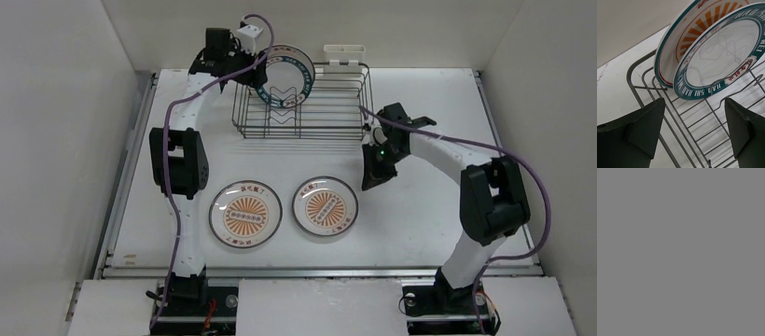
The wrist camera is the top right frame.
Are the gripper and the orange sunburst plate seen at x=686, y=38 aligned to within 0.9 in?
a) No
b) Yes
a

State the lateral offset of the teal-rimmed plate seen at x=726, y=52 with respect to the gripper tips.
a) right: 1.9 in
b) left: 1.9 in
a

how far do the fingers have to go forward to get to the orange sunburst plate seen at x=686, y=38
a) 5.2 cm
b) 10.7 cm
a

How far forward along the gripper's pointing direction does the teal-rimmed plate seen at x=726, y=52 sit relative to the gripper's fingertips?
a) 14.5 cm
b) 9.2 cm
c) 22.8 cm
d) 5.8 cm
b

